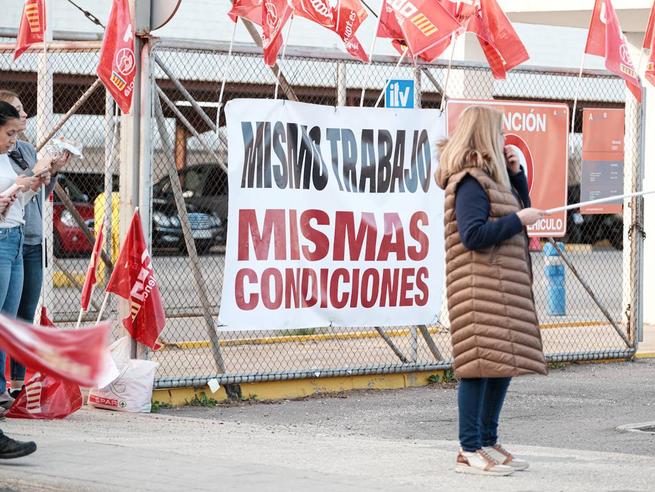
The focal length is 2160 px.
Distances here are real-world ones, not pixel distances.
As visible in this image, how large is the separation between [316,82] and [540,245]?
21.1 feet

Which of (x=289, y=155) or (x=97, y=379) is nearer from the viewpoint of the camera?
(x=97, y=379)

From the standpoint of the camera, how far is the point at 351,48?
1708 cm

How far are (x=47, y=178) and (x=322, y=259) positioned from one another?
3681 mm

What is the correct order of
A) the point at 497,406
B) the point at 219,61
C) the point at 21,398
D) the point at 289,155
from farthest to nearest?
the point at 219,61 > the point at 289,155 > the point at 21,398 > the point at 497,406

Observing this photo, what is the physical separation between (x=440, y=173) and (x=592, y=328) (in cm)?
1517

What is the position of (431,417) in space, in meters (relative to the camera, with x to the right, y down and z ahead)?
(0.75, 1.24, 15.65)

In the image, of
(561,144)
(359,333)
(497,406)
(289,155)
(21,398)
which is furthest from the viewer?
(359,333)

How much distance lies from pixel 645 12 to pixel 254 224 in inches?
384

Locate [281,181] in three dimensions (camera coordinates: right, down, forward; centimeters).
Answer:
(-34, -48, 1616)

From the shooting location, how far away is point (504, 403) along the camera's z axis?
16.9m

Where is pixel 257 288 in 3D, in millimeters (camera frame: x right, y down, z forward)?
(-517, 311, 15893)

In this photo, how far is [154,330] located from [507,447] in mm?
3389

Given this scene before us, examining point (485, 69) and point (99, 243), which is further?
point (485, 69)

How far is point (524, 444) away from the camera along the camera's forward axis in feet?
44.8

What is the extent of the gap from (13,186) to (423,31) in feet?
17.0

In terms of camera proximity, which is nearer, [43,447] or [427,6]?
[43,447]

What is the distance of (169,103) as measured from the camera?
15.4 metres

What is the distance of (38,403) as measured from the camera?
13.7m

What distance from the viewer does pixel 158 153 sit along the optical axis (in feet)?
133

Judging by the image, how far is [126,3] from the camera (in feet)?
49.2

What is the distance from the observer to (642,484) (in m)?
10.2

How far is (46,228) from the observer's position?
17.1m
